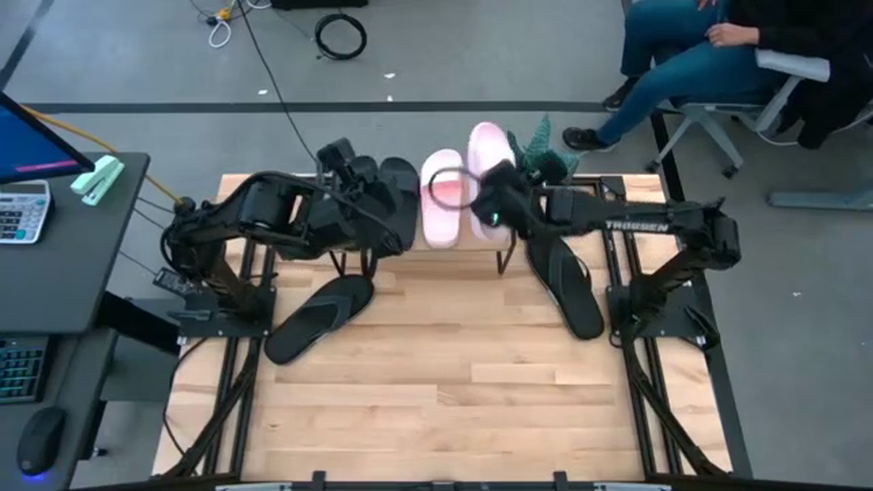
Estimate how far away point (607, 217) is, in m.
0.669
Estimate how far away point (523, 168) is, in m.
0.813
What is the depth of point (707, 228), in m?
0.691
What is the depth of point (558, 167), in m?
0.781
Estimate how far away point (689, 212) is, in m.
0.646
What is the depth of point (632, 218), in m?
0.660
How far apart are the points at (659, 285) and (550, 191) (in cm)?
32.2
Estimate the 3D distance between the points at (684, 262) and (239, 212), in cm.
71.2
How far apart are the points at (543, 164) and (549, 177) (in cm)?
3.1
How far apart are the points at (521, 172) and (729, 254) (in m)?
0.359
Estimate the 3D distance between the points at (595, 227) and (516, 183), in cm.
15.9
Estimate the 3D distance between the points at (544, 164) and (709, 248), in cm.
29.3
